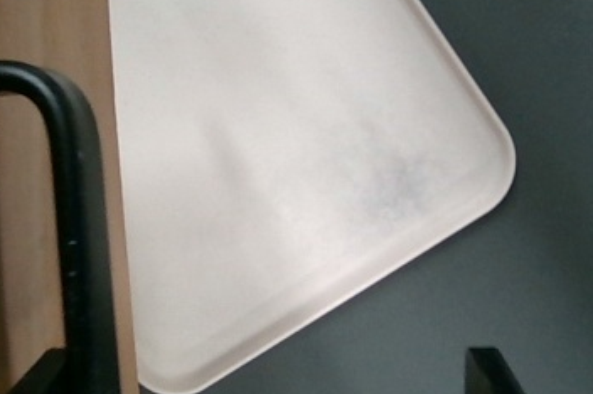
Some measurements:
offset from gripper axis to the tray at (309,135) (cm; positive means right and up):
(0.9, 2.3)
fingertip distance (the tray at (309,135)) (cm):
24.2
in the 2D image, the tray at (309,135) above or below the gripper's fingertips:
above
